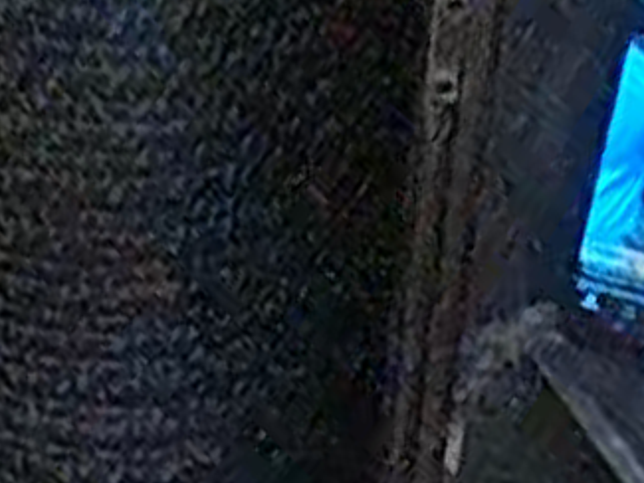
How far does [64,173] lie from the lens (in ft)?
1.959

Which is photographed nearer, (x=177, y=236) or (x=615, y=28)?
(x=615, y=28)

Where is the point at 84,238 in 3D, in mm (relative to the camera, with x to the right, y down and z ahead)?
(-96, -1, 608)

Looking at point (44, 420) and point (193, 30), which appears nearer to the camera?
point (193, 30)

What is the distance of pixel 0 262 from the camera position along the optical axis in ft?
2.063

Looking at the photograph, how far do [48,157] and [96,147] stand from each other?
0.021 m

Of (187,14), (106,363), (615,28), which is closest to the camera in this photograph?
(615,28)

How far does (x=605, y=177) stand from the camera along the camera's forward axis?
1.748ft

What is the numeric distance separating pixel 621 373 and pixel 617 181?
0.240 feet

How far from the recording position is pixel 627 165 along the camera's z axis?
0.529m

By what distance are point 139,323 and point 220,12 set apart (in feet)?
0.467

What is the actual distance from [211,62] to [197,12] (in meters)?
0.023

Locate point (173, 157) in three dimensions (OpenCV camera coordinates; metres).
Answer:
(-0.059, -0.033, 0.602)

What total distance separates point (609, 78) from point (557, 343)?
4.08 inches

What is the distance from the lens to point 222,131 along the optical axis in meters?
0.609

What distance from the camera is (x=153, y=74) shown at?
1.904 feet

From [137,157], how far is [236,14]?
6.8 cm

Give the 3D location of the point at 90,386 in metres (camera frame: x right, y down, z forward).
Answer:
(-0.100, 0.063, 0.651)

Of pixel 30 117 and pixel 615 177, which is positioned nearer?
pixel 615 177

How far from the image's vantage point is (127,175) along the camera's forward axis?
1.958ft

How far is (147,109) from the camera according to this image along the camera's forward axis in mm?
586

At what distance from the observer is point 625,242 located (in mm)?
535

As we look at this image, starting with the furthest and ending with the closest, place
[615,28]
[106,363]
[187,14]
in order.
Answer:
[106,363], [187,14], [615,28]
